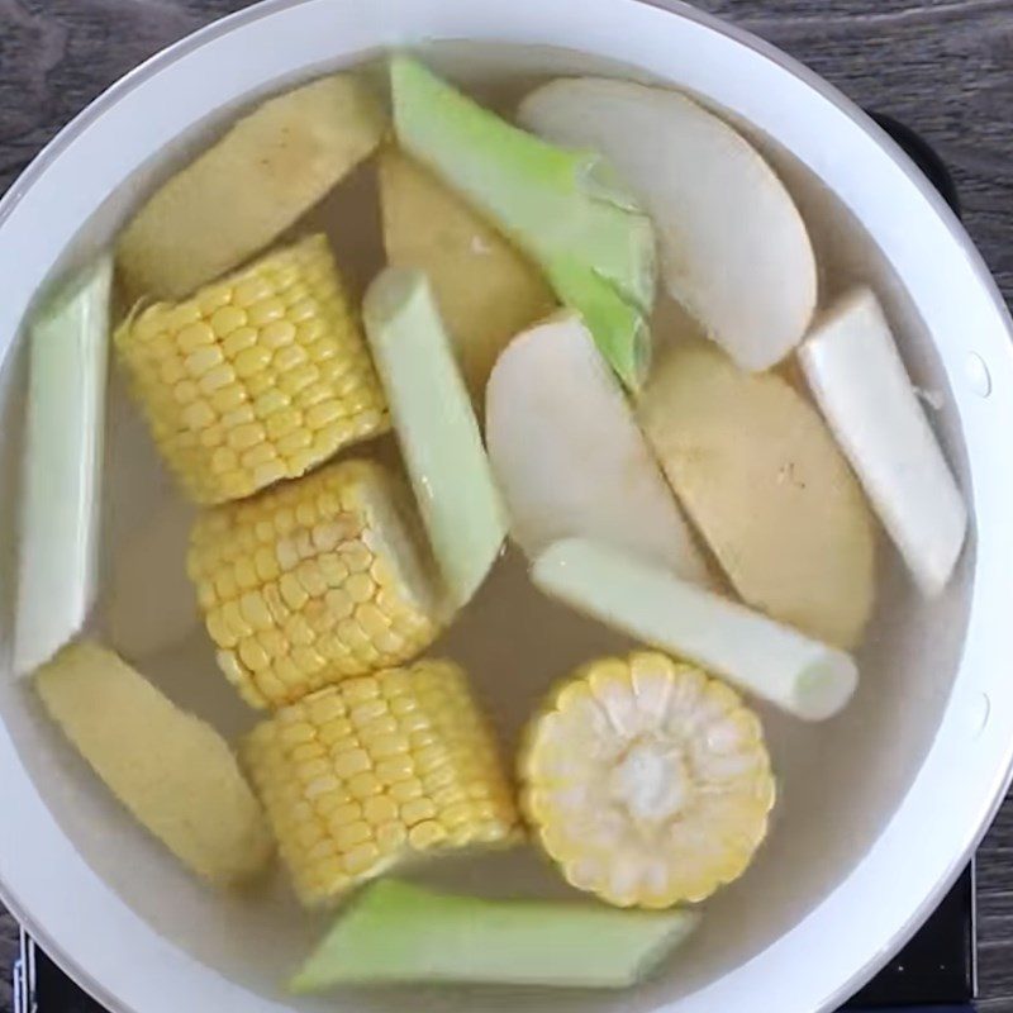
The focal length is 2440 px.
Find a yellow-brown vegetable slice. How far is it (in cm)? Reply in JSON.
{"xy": [764, 491], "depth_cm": 48.1}
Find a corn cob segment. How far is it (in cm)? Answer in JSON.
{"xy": [379, 776], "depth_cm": 47.0}
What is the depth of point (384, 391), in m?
0.470
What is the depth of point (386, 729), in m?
0.471
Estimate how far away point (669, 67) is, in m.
0.472
